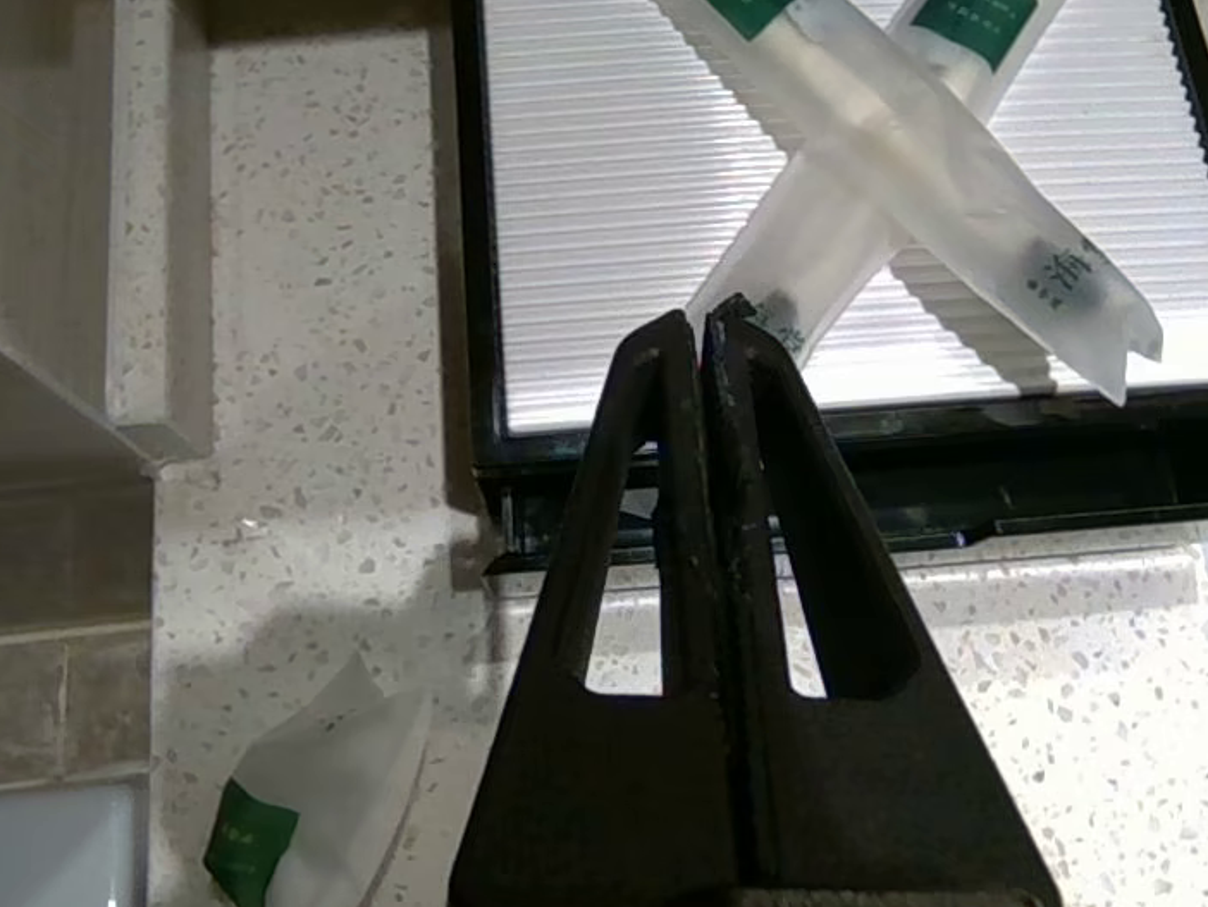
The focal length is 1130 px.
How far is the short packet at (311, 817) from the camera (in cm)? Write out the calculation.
Physical size ~ 4.7 cm
Endpoints: (228, 781), (392, 852)
Size in pixels = sqrt((392 - 228)**2 + (852 - 781)**2) = 179 px
Distance = focal length * physical size / size in pixels = 1130 * 4.7 / 179 = 29.7 cm
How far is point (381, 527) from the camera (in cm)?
33.8
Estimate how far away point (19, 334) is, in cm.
25.2
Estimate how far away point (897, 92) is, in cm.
29.3
